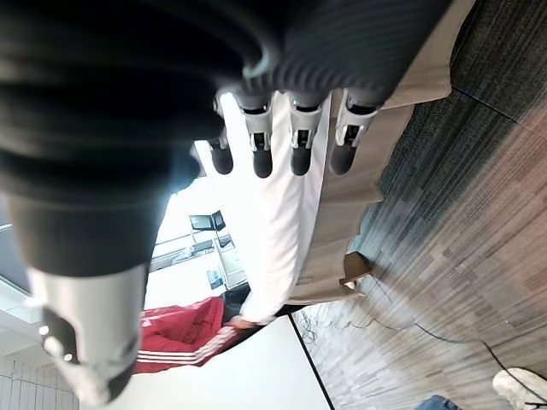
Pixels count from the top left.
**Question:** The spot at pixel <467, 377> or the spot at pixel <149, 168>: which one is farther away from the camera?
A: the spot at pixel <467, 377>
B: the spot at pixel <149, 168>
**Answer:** A

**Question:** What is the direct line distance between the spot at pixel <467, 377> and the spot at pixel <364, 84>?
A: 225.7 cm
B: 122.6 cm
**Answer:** B

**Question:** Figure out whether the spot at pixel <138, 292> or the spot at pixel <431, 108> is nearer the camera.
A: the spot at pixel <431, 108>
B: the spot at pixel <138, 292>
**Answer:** B

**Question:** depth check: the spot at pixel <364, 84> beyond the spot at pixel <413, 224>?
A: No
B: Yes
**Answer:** A

